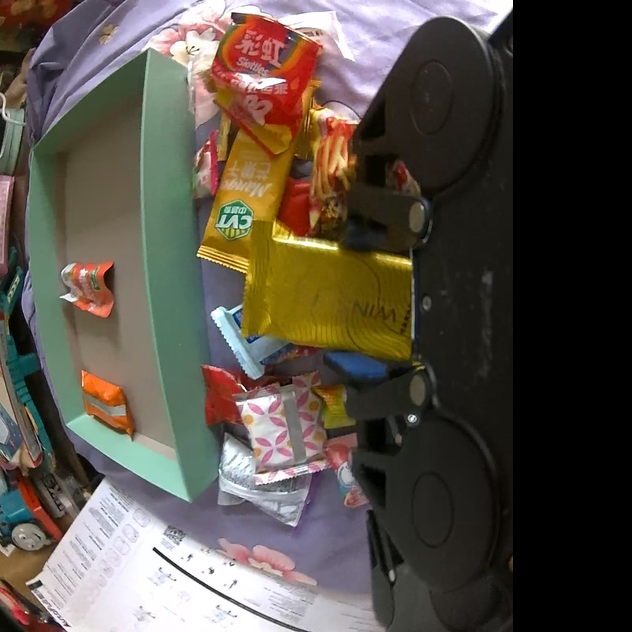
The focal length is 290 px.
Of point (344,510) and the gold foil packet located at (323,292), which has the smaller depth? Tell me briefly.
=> The gold foil packet located at (323,292), by the look of it.
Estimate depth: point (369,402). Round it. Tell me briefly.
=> 7 cm, roughly.
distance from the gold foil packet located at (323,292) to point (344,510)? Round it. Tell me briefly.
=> Around 21 cm, point to point.
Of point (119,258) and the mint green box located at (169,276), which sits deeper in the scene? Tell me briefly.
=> Point (119,258) is further away.
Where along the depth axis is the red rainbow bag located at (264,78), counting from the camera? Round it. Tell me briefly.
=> Its depth is about 13 cm.
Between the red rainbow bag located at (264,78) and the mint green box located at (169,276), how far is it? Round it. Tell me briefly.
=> Around 14 cm, point to point.
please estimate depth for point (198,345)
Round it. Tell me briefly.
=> It's roughly 22 cm from the lens.
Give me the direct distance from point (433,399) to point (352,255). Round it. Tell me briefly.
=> Around 8 cm, point to point.
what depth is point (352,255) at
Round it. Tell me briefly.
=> Around 12 cm.
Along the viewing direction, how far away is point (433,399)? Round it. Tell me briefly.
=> Its depth is about 5 cm.
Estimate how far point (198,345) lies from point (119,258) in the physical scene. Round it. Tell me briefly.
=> Just about 13 cm.
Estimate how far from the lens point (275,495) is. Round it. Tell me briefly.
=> Roughly 21 cm from the viewpoint.
